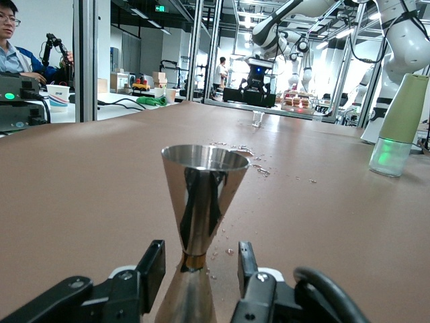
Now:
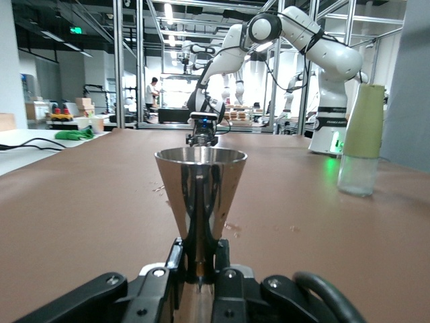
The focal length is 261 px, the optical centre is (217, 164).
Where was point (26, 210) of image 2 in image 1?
[123, 140]
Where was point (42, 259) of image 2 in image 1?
[136, 163]
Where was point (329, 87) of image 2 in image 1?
[393, 79]
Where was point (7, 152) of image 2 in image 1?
[104, 107]
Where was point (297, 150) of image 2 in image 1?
[350, 139]
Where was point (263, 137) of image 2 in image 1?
[321, 125]
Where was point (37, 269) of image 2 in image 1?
[134, 166]
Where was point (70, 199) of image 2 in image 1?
[151, 139]
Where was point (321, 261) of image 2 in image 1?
[323, 200]
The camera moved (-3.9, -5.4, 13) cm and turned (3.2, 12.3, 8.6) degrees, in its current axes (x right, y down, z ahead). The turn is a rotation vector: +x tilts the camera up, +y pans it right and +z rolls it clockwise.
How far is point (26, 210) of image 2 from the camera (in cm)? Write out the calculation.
Same point in image 1: (123, 140)
Lens distortion: small
With the camera's turn undone = (123, 140) rotated by (-3.2, -12.3, -8.6) degrees = (52, 173)
Parallax in y = 173 - 210 = -37 px
Pixels from centre = 173 - 164 = 9 px
Depth = (focal length · move down - pixels from centre · move ahead) / parallax = (261 · (-5.4) - 9 · 13) / (-37) = (-1409.4 - 117) / (-37) = -1526.4 / (-37) = 41.3 cm
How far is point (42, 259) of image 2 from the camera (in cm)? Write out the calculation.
Same point in image 1: (136, 163)
Lens distortion: small
With the camera's turn undone = (136, 163) rotated by (-3.2, -12.3, -8.6) degrees = (71, 196)
Parallax in y = 196 - 259 = -63 px
Pixels from centre = 196 - 164 = 32 px
Depth = (focal length · move down - pixels from centre · move ahead) / parallax = (261 · (-5.4) - 32 · 13) / (-63) = (-1409.4 - 416) / (-63) = -1825.4 / (-63) = 29.0 cm
